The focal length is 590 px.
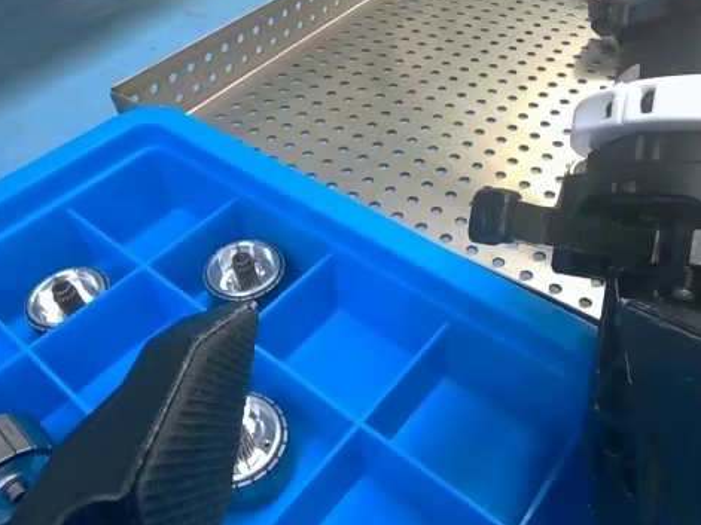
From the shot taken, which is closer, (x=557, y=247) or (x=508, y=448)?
(x=557, y=247)

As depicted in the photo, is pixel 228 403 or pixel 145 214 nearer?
pixel 228 403

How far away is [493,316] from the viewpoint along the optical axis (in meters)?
0.189

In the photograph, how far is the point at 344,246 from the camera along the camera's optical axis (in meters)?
0.224

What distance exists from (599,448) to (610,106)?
88mm

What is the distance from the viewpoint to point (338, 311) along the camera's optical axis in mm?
246

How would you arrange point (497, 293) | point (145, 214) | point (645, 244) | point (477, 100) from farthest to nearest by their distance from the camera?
point (477, 100) > point (145, 214) > point (497, 293) > point (645, 244)

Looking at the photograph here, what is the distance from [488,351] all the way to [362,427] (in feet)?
0.167

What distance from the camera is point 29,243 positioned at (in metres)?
0.247

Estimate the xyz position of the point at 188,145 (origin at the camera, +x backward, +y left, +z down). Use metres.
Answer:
(-0.265, 0.073, -0.053)

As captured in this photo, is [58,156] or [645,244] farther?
[58,156]

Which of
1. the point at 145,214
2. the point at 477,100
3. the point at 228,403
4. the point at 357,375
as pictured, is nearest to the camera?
the point at 228,403

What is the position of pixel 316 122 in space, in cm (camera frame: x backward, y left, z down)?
(-36.8, 2.1, -8.8)

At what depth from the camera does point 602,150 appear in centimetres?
14.2

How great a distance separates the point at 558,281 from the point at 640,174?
0.139 meters

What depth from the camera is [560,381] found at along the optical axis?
181mm

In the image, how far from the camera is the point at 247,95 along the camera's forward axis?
394mm

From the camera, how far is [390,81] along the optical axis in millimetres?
396

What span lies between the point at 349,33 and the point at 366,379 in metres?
0.314

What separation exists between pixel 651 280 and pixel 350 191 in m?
0.203

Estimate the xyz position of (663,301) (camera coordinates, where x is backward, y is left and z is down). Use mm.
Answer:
(-134, -74, 9)

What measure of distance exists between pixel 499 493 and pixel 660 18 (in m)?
0.147

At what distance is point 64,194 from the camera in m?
0.258
